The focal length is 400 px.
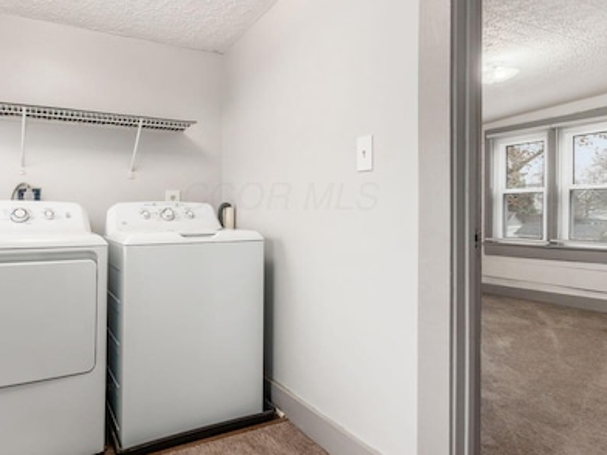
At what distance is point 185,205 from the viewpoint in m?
2.33

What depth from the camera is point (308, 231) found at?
197cm

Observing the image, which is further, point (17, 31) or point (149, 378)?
point (17, 31)

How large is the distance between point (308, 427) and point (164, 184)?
172 cm

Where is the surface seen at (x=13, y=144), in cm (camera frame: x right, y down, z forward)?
(-170, -49, 222)

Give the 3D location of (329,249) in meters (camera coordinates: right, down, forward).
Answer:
(0.11, 0.09, 1.83)

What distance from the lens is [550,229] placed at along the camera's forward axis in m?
4.99

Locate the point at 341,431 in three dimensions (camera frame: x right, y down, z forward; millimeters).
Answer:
(148, 827, 1745)

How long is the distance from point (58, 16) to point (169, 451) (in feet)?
7.87

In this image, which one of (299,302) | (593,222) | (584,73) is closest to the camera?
(299,302)

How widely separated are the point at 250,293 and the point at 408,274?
2.97ft

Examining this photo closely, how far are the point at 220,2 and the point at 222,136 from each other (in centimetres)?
97

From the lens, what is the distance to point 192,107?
9.04 feet

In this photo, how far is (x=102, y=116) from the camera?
2.21 m

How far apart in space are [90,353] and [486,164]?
533 centimetres

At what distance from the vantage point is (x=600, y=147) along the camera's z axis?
461 cm

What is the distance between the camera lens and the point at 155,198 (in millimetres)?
2637

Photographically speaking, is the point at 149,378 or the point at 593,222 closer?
the point at 149,378

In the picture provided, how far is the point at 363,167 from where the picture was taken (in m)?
1.60

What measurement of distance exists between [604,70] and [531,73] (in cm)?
67

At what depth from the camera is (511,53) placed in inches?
127

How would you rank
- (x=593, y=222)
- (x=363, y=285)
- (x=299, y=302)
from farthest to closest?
(x=593, y=222) > (x=299, y=302) > (x=363, y=285)
